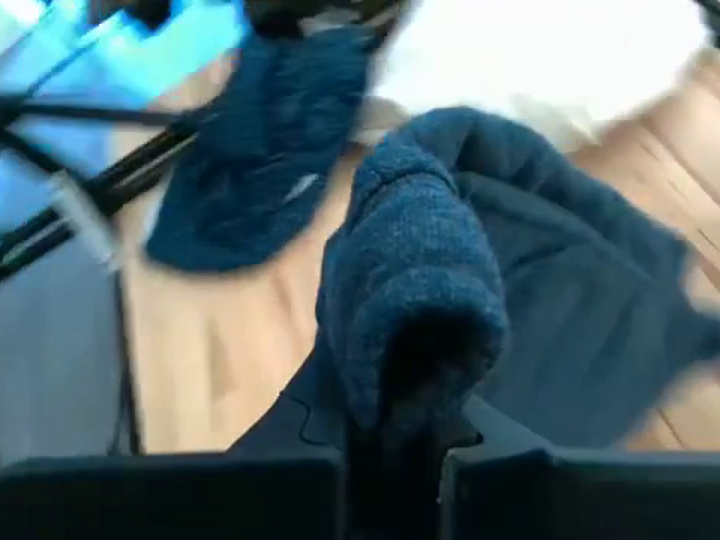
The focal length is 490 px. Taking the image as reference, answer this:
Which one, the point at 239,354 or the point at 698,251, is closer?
the point at 698,251

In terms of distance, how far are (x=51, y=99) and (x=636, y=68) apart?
2.098ft

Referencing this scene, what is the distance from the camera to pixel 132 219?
0.69 metres

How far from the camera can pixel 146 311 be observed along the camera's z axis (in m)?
0.62

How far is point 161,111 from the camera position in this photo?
625 mm

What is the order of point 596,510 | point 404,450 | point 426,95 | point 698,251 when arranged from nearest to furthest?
point 596,510 < point 404,450 < point 698,251 < point 426,95

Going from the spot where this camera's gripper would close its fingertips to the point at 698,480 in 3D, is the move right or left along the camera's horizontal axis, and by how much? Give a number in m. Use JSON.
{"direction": "right", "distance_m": 0.023}

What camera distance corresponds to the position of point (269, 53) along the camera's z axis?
0.57 metres

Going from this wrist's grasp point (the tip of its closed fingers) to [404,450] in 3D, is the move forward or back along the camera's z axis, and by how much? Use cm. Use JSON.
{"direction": "back", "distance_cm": 3.5}

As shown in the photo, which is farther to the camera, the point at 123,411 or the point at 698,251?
the point at 123,411

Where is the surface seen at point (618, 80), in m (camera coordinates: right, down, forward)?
(0.231, -0.171, 0.457)

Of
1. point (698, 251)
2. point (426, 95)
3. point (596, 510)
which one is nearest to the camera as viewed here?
point (596, 510)

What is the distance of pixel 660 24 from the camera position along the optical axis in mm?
483

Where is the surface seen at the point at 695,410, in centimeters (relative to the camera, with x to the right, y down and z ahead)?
(25.3, 10.6, 38.8)

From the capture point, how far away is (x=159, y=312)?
610 mm

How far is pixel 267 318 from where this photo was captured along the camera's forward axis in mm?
550

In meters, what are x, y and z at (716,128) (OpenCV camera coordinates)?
(0.319, -0.127, 0.464)

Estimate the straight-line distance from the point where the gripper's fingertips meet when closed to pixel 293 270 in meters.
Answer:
0.46

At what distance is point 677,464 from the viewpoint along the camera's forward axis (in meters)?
0.04

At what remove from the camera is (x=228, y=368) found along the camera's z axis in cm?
54.3

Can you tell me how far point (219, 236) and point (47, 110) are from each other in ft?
0.86

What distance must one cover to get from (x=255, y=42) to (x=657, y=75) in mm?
416

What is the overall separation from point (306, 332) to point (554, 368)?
344mm

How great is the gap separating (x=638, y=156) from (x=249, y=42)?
43.1 centimetres

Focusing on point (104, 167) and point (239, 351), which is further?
point (104, 167)

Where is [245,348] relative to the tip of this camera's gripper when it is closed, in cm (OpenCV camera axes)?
(-13.2, 7.0, 43.6)

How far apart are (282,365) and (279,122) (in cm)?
27.2
